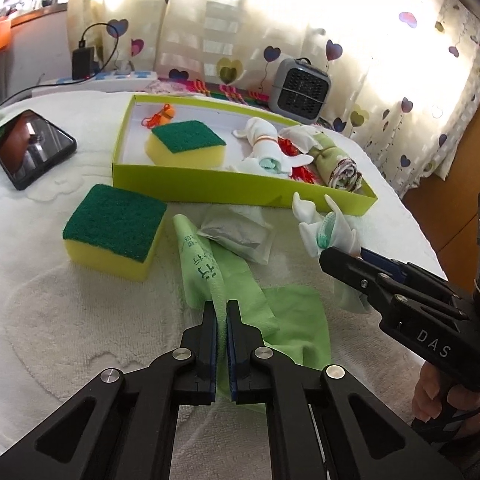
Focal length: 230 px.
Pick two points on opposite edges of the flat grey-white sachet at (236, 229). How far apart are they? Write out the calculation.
Physical size ≈ 5.9 cm
Endpoints: (202, 220), (273, 239)
Size in the image = √((273 - 202)² + (239 - 220)²) = 73 px
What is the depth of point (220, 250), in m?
0.162
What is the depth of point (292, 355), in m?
0.118
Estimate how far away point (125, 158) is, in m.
0.189
